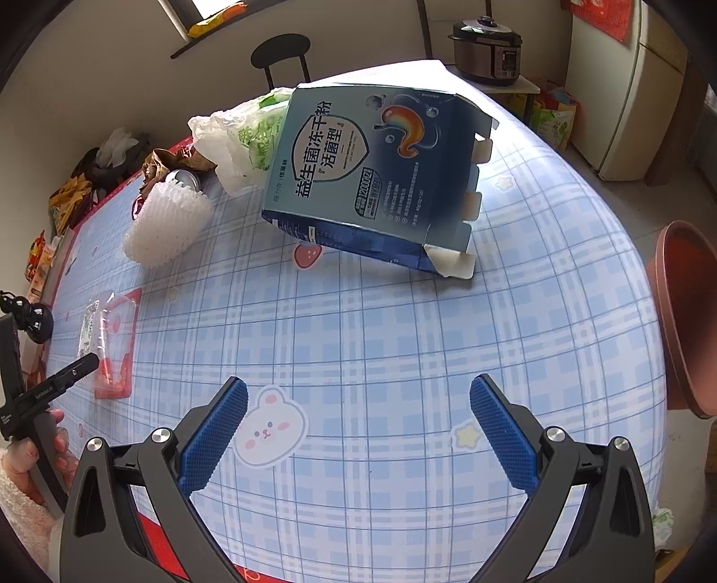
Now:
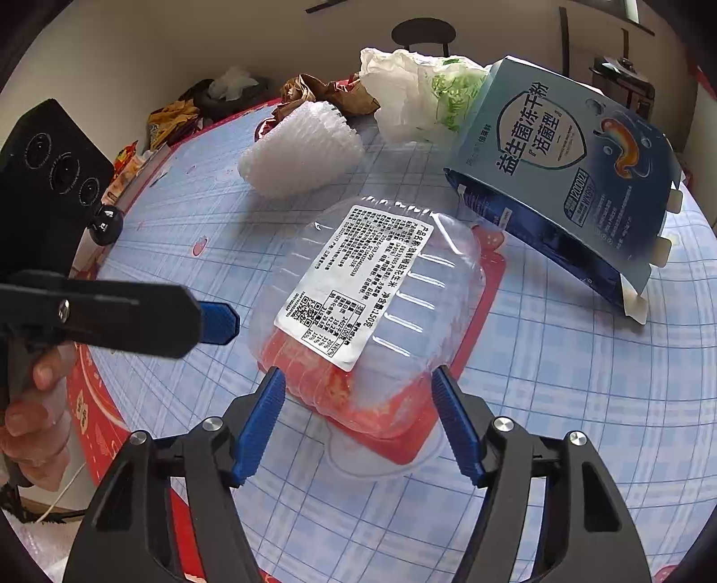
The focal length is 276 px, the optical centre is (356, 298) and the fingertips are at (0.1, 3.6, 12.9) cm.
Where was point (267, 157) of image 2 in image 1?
[141, 239]
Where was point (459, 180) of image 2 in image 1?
[271, 216]
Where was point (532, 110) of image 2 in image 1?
[318, 131]
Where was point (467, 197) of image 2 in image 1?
[281, 228]
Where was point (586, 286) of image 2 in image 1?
[397, 265]
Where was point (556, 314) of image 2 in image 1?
[373, 298]
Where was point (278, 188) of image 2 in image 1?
[157, 259]
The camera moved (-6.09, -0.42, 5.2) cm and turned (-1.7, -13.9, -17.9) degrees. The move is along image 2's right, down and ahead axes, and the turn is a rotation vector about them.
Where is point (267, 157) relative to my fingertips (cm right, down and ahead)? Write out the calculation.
Match in image 1: (141, 239)
Lens distortion: too large to triangulate
Depth ≈ 21.8 cm
Right of the camera ≈ -8.1 cm
Down from the camera ≈ -12.8 cm
From the fingertips = (right, down, depth) − fingertips = (-8.1, -12.8, 21.8) − (0.1, 3.6, 12.9) = (-8.2, -16.4, 8.9) cm
Is that point where the fingertips would close? no
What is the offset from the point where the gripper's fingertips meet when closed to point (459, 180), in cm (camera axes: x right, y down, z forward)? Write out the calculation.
Match in image 1: (271, 216)
Lens distortion: too large to triangulate
Depth ≈ 16.1 cm
Right of the camera ≈ 6.7 cm
Down from the camera ≈ -7.8 cm
From the fingertips = (right, down, depth) − fingertips = (6.7, -7.8, 16.1) − (0.1, 3.6, 12.9) = (6.6, -11.4, 3.2) cm
Is that point where the fingertips would close? no
